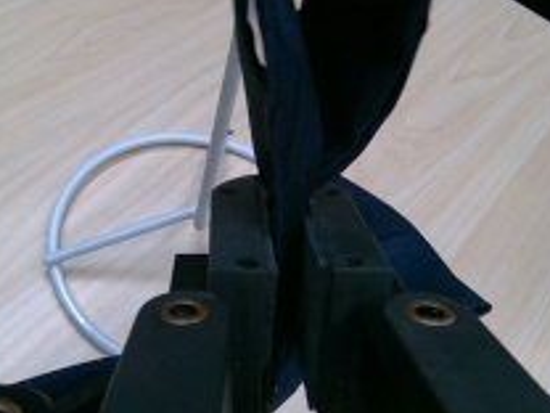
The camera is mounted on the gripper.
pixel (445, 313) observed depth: 8 cm
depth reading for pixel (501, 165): 37 cm
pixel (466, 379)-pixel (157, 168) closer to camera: pixel (466, 379)
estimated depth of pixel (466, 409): 6 cm
